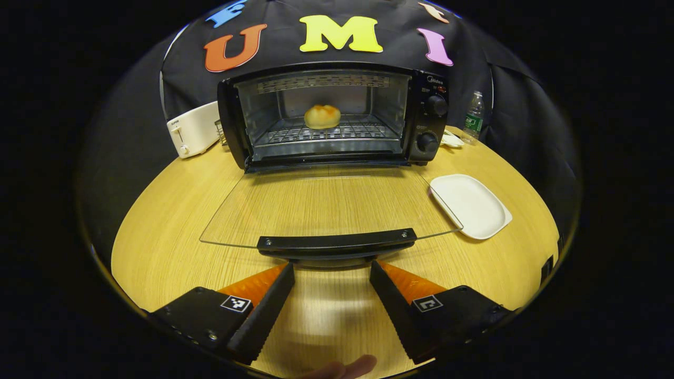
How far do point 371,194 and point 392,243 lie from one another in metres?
0.10

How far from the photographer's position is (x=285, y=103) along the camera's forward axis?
334mm

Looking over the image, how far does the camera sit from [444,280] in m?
0.11

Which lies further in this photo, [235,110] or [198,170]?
[198,170]

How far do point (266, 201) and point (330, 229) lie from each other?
3.84 inches

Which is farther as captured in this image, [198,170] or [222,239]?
[198,170]

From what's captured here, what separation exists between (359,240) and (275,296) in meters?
0.08

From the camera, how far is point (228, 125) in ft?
0.59

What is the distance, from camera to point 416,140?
0.21 meters

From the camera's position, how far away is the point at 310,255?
124 mm

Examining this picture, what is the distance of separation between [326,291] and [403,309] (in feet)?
0.24

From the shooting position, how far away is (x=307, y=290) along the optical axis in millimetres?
120

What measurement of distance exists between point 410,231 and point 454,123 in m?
0.79

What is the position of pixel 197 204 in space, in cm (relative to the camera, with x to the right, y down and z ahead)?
(-22.3, 2.2, 20.4)

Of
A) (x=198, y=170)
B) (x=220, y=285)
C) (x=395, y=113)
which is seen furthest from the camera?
(x=198, y=170)

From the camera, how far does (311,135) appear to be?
27.6 cm

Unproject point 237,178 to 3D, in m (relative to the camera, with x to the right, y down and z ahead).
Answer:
(-0.168, -0.028, 0.254)

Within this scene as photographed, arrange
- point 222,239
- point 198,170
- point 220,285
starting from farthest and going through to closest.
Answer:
1. point 198,170
2. point 222,239
3. point 220,285

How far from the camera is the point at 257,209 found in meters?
0.20

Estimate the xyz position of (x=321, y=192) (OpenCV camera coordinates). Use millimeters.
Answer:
(-18, 0, 220)

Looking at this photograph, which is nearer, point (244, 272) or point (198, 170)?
point (244, 272)

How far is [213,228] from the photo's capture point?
171 millimetres

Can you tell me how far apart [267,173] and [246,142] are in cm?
6.9
